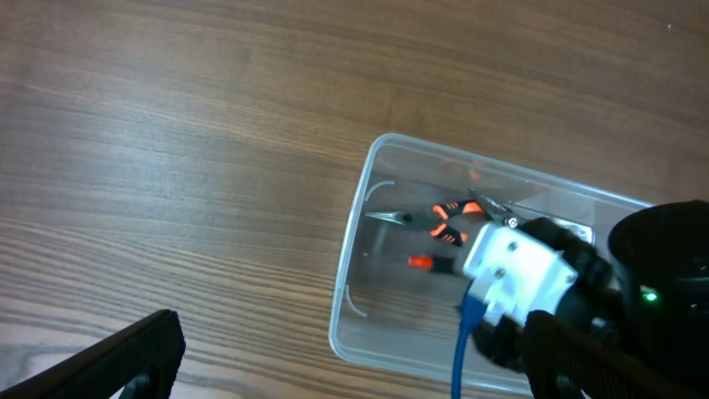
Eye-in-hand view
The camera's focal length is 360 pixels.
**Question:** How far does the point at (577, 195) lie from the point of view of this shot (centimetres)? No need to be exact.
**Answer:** 43 centimetres.

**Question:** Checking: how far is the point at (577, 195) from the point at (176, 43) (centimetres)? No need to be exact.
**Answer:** 48 centimetres.

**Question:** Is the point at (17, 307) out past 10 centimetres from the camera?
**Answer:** Yes.

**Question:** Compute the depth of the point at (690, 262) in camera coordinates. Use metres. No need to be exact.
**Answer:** 0.15 metres.

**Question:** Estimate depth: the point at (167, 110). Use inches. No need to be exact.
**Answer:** 14 inches.

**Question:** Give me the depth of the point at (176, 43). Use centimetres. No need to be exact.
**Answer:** 37 centimetres.

